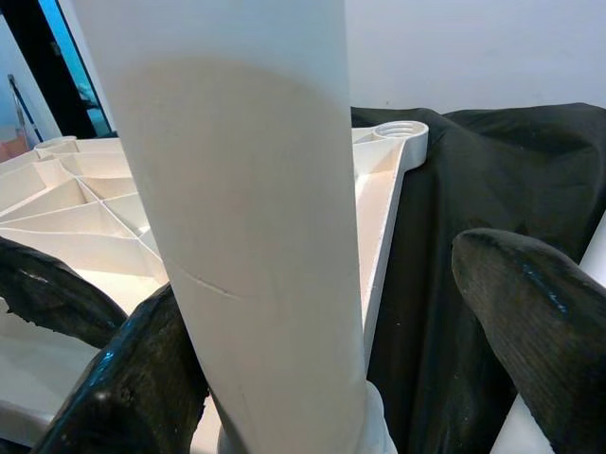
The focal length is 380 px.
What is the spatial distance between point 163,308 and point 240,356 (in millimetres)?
18

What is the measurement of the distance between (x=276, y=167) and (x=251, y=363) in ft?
0.101

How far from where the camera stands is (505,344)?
2.99 inches

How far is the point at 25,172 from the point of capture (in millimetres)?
418

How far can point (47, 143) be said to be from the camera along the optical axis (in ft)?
1.636

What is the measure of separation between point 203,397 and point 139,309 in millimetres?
20

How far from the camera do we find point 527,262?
2.76 inches

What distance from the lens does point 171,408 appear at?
0.207 ft

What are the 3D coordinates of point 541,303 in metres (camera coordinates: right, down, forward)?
(0.040, 0.014, 0.064)

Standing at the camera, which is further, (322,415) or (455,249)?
(455,249)

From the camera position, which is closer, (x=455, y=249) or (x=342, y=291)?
(x=342, y=291)

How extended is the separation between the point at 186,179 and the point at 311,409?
0.146 feet

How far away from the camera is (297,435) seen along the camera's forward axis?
0.222 feet

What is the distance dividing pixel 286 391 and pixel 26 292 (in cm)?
12.3

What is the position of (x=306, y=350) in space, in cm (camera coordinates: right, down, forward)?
(0.0, 2.1, 6.2)

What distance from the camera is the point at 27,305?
0.141m

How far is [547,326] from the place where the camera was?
6.3 centimetres

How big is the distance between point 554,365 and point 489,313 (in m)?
0.020

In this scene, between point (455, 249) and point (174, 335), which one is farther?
point (455, 249)

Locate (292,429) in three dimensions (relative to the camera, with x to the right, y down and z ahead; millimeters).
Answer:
(-2, 36, 67)

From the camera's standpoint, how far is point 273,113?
1.96 inches
